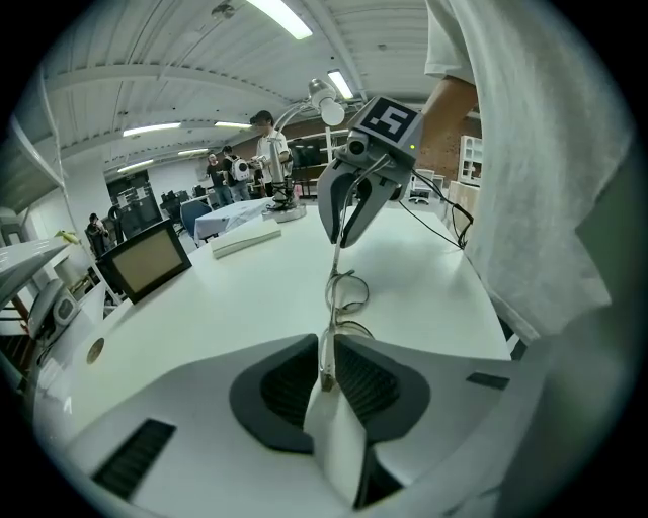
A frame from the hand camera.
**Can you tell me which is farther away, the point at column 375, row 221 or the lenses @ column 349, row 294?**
That's the point at column 375, row 221.

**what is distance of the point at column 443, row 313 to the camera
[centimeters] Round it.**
About 14 cm from the camera.

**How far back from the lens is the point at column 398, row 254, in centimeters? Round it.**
Estimated at 25 cm.

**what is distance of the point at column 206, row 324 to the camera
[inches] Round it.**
About 6 in from the camera.

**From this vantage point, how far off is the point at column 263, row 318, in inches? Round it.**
6 in.

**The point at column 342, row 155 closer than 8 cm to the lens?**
No.

